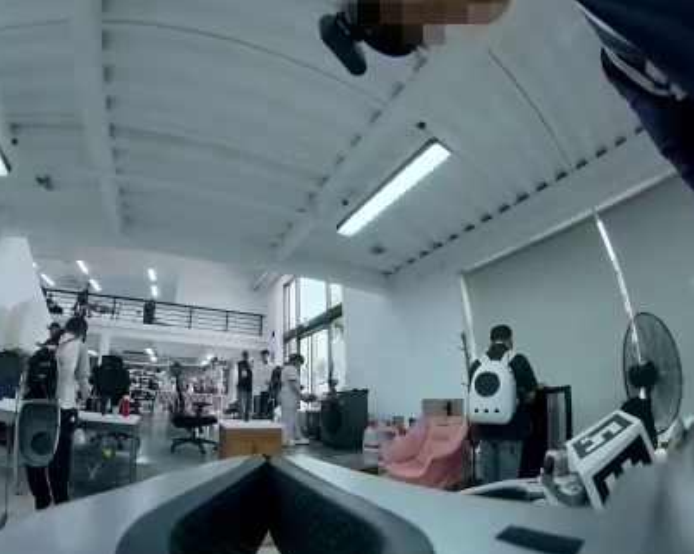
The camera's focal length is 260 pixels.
**Question:** Which is further into the scene, point <294, 182> or point <366, 413>?
**Answer:** point <366, 413>

**Question:** Which one's nearer, point <313, 154> or point <156, 330>?
**Answer:** point <313, 154>

**Question:** Can you tell how far point <353, 190> is from the camera?
**Answer:** 8.6 ft

**Question:** Hey, which is nearer the camera, point <380, 247> or point <225, 444>?
**Answer:** point <225, 444>

**Question:** Please compute the straight-line distance between point <225, 444> and point <353, 190>.
**Answer:** 9.1 ft

